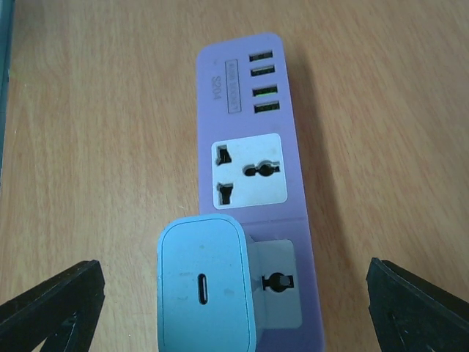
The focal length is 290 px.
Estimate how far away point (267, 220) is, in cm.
12.5
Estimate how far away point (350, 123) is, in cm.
16.1
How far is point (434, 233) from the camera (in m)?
0.14
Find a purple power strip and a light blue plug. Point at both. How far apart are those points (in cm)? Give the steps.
Purple power strip: at (229, 65), depth: about 15.6 cm
Light blue plug: at (206, 287), depth: about 8.2 cm
Gap in the image plane: about 9.1 cm
Depth gap = 15.6 - 8.2 = 7.4 cm
Distance = sqrt(gap in the image plane^2 + depth gap^2) = sqrt(9.1^2 + 7.4^2) = 11.7 cm
